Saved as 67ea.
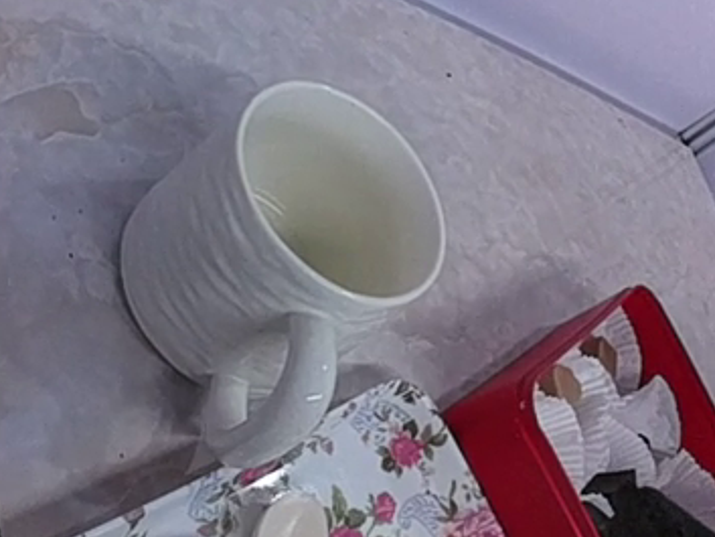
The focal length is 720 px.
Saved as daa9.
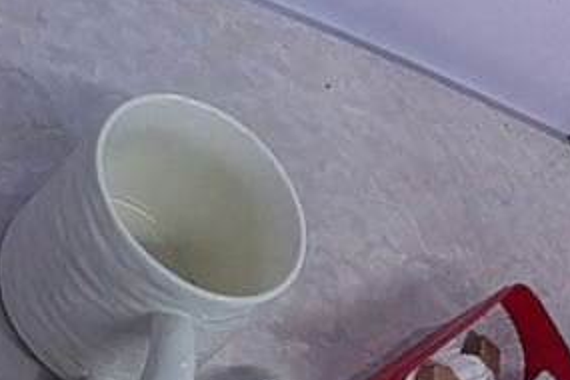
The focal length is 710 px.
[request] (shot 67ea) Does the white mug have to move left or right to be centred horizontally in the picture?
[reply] right
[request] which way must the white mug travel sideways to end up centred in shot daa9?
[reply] right
